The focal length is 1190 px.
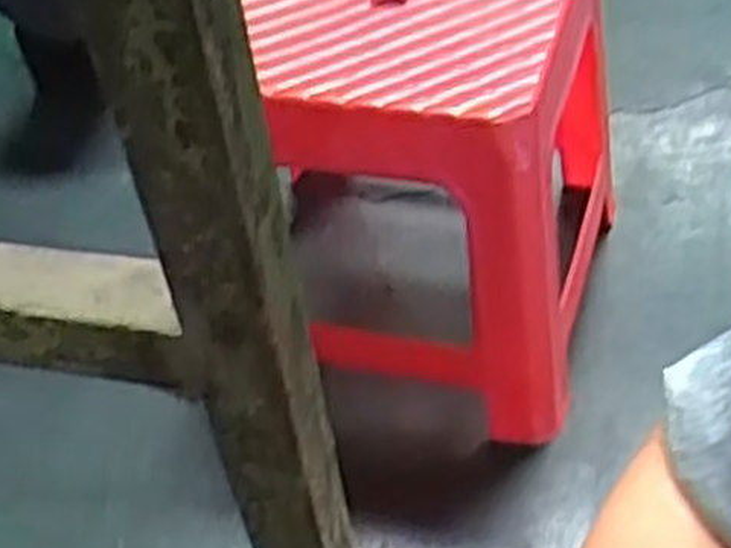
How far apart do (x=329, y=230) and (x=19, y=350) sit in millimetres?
635

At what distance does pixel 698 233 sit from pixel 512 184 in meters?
0.346

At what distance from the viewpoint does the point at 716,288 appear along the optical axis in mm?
945

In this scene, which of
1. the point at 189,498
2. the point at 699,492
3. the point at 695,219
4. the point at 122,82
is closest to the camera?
the point at 122,82

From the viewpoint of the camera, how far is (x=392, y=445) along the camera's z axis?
0.856 metres

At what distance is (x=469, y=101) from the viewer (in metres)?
0.704

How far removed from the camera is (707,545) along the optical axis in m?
0.356

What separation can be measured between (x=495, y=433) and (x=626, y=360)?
0.130m

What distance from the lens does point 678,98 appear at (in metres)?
1.167

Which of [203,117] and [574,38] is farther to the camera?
[574,38]

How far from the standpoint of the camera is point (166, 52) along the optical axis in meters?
0.277

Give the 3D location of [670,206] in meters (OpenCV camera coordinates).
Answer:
(0.264, -0.058, 1.032)

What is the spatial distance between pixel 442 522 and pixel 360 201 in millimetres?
327

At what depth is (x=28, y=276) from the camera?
0.378 m

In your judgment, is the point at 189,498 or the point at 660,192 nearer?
the point at 189,498

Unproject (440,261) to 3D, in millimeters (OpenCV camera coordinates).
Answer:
(63, -10, 1003)

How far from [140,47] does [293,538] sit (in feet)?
0.696

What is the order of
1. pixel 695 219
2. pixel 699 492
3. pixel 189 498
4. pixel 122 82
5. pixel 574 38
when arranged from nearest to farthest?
1. pixel 122 82
2. pixel 699 492
3. pixel 574 38
4. pixel 189 498
5. pixel 695 219

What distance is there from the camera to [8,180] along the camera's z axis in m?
1.102

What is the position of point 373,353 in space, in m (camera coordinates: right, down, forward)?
(0.006, 0.055, 0.818)

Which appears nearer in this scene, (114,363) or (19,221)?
(114,363)

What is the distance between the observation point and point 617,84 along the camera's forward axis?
118.6 centimetres

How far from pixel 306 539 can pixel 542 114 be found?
35.8 cm
